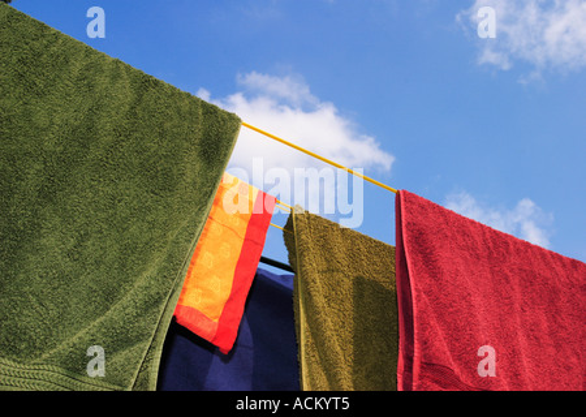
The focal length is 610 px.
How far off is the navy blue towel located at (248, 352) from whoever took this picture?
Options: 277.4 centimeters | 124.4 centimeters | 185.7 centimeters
124.4 centimeters
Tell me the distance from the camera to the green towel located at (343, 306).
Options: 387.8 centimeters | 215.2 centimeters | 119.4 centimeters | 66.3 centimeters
119.4 centimeters
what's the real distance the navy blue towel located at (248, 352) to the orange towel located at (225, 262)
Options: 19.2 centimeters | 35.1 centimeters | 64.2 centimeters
19.2 centimeters
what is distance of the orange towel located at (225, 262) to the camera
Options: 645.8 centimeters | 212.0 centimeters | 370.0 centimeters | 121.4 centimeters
121.4 centimeters
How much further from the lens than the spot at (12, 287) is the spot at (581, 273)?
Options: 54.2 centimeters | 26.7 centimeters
54.2 centimeters
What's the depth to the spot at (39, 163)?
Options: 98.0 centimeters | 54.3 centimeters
98.0 centimeters
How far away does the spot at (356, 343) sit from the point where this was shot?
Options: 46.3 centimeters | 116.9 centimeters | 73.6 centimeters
116.9 centimeters
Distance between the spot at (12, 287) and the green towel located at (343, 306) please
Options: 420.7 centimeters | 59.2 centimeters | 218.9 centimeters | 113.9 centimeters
59.2 centimeters
